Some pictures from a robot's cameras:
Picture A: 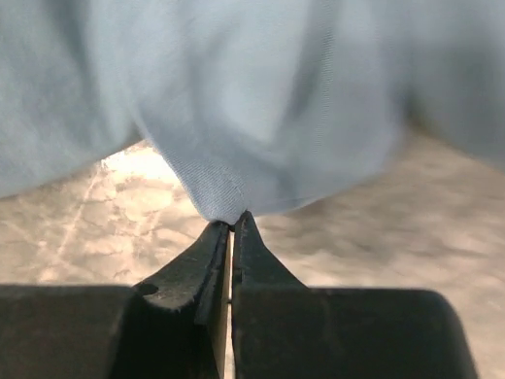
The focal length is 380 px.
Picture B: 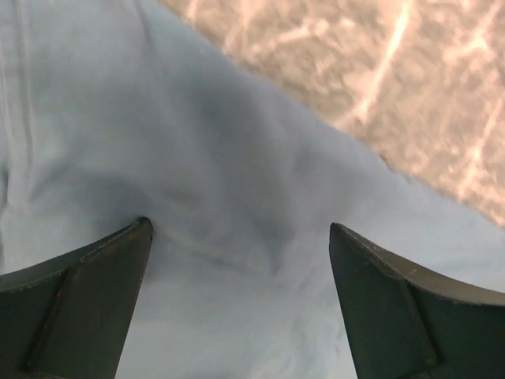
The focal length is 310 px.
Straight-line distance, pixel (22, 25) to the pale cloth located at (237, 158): 9.9 cm.
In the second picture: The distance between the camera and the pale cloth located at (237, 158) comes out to 15.5 cm.
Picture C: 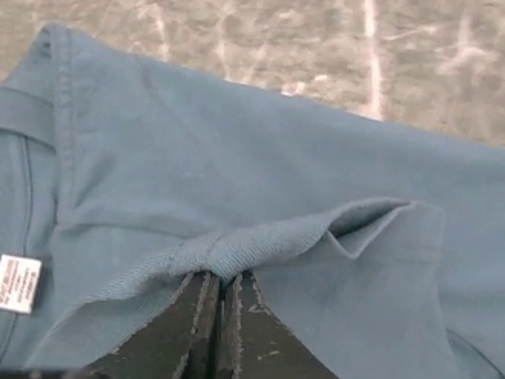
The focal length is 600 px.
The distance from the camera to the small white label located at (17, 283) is 29.0 cm.
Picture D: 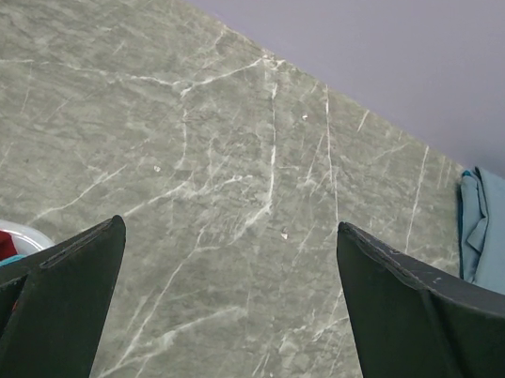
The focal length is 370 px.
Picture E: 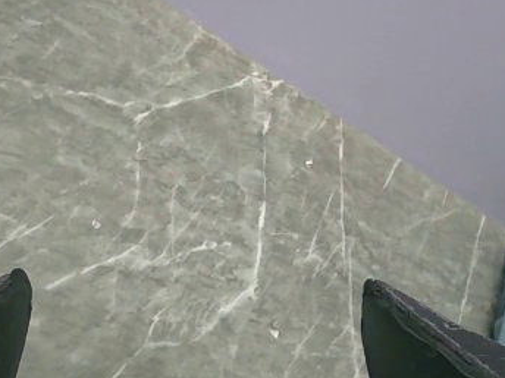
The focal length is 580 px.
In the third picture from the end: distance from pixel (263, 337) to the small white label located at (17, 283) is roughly 23.0 cm
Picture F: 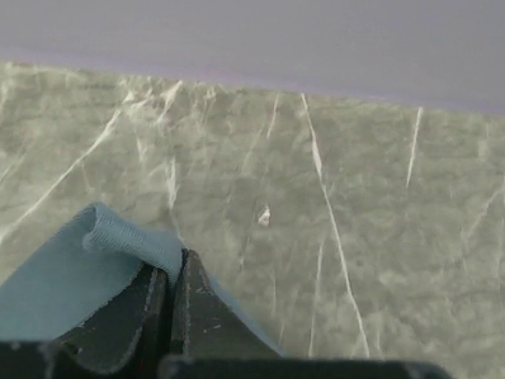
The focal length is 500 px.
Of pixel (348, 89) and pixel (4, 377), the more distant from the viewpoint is pixel (348, 89).
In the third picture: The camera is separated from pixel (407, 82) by 35.7 cm.
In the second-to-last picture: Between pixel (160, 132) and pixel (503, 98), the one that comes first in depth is pixel (160, 132).
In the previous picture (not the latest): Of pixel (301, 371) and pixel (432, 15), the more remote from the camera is pixel (432, 15).
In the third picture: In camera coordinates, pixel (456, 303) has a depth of 31.9 cm.
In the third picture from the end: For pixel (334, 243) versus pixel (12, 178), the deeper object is pixel (334, 243).
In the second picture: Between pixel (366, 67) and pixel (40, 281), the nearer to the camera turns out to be pixel (40, 281).
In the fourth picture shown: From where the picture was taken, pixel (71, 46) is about 41.6 cm away.
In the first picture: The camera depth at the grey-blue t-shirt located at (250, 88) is 13.6 cm.
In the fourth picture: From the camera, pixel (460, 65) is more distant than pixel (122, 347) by 21.1 cm.
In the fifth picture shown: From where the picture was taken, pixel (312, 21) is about 59.4 cm away.
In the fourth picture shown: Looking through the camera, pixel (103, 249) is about 12.8 cm away.
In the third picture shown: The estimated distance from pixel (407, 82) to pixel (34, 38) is 21.4 cm.
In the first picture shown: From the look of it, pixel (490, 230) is 17.9 cm from the camera.
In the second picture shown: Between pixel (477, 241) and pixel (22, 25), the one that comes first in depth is pixel (22, 25).
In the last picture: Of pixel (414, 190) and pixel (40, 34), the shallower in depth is pixel (40, 34).
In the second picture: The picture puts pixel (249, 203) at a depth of 16.7 cm.
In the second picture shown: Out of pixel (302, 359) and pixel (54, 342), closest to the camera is pixel (54, 342).
